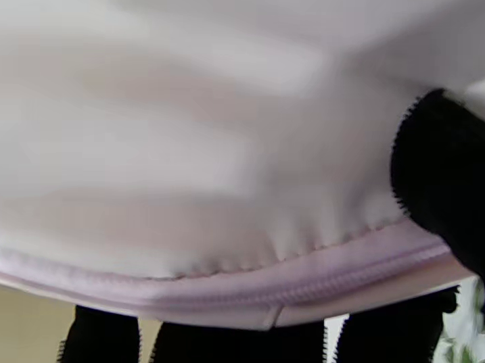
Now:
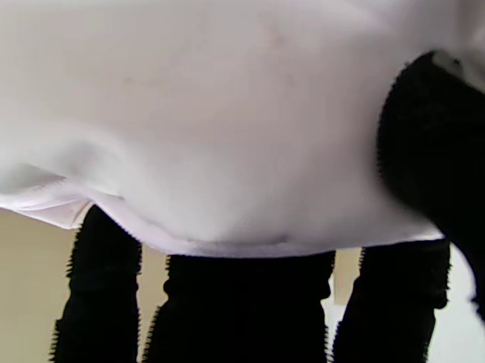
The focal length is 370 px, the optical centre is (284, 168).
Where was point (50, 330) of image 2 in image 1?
out of view
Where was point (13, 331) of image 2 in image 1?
out of view
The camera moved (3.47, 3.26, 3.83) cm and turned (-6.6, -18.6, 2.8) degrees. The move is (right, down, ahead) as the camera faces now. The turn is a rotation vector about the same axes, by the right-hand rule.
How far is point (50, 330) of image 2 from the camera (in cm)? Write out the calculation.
In image 1: out of view, so can't triangulate
Depth by eye: about 26.3 cm
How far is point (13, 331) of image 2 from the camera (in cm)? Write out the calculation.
In image 1: out of view, so can't triangulate
Depth by eye: about 25.2 cm
